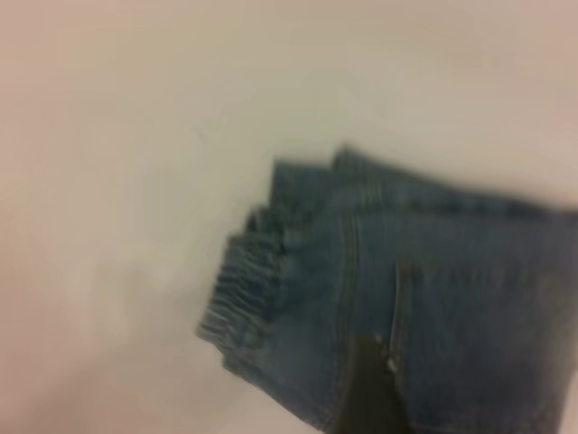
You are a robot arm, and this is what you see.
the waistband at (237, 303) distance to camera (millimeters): 465
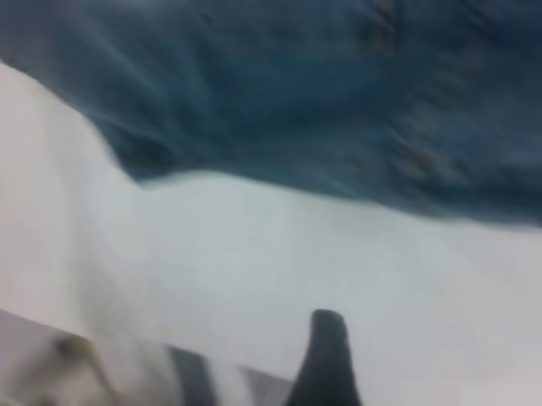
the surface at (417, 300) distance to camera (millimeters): 275
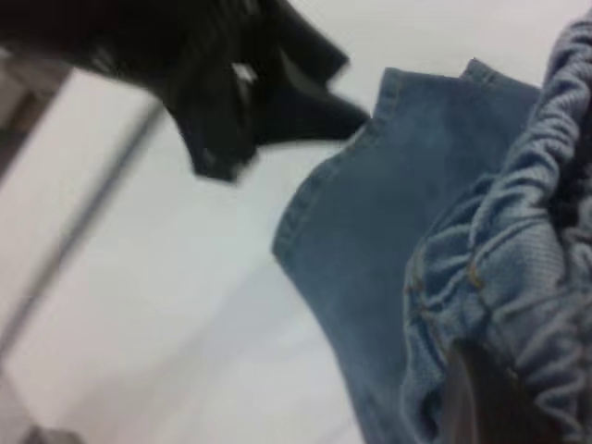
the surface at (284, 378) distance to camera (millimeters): 404
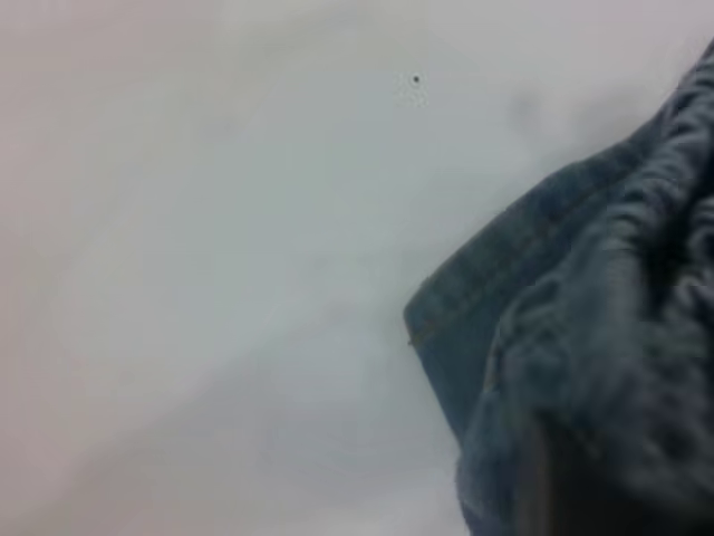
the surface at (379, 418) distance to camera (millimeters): 269
